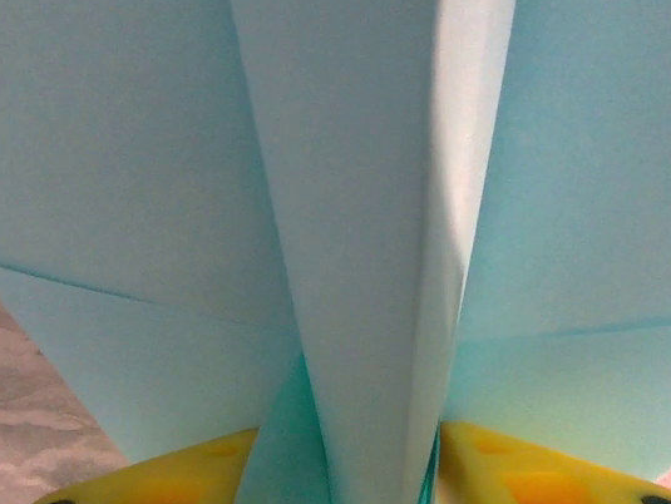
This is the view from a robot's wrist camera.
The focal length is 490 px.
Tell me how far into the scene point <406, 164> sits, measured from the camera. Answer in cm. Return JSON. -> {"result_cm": 7.1}
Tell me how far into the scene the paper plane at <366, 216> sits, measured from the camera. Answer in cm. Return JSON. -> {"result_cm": 7.3}
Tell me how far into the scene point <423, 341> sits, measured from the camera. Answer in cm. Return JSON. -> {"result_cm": 7.8}
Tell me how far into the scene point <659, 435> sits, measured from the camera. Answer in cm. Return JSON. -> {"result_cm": 9.1}
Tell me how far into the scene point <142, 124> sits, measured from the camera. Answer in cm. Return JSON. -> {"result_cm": 7.7}
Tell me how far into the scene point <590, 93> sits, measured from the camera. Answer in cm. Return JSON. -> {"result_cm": 7.7}
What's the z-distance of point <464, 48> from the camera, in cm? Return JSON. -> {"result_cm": 7.1}
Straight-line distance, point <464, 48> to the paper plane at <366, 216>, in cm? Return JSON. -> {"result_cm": 2.8}
